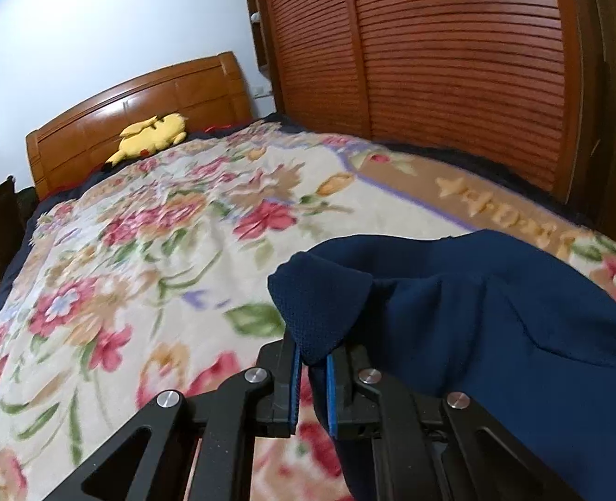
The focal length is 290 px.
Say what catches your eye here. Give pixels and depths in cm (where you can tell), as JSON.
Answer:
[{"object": "dark navy blue knit garment", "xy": [482, 319]}, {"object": "floral-patterned cream blanket", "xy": [145, 236], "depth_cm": 61.8}, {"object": "yellow plush toy", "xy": [154, 134], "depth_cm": 122.2}, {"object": "red-brown slatted wooden wardrobe", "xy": [437, 46], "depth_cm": 52.8}, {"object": "glossy brown wooden headboard", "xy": [135, 110], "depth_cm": 126.5}]

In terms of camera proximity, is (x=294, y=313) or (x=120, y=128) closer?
(x=294, y=313)

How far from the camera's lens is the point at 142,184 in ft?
3.339

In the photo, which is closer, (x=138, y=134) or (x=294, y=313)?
(x=294, y=313)

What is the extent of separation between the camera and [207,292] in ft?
1.372

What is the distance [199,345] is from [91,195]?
116.2 centimetres

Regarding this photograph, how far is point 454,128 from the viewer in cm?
62.1

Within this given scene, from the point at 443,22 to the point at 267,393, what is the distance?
79.0cm

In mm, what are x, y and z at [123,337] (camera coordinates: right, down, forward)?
(-283, 132, 360)

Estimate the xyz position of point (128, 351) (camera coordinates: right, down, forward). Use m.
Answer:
(-0.259, 0.145, 0.338)

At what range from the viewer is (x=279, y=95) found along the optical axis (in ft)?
4.472

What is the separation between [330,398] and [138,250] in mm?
629

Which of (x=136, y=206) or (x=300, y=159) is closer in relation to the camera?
(x=300, y=159)

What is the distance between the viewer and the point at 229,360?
31.3cm

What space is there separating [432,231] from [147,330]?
1.528 ft

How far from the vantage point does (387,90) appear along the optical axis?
757mm

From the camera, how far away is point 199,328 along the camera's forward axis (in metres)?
0.361

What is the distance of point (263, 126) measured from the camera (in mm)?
1322
